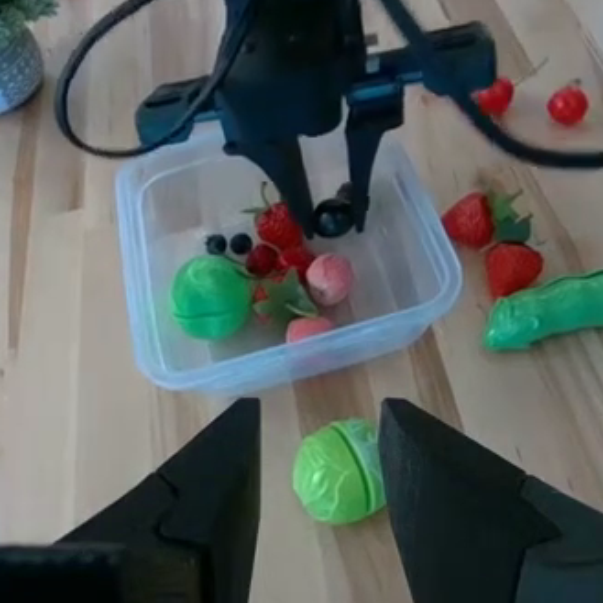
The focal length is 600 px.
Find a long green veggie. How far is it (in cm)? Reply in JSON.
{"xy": [585, 301], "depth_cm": 32.3}
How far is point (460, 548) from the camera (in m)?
0.072
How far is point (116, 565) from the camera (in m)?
0.035
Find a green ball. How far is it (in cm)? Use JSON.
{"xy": [336, 464], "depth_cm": 29.1}
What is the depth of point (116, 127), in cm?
50.2
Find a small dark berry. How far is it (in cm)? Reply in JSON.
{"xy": [242, 241], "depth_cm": 38.7}
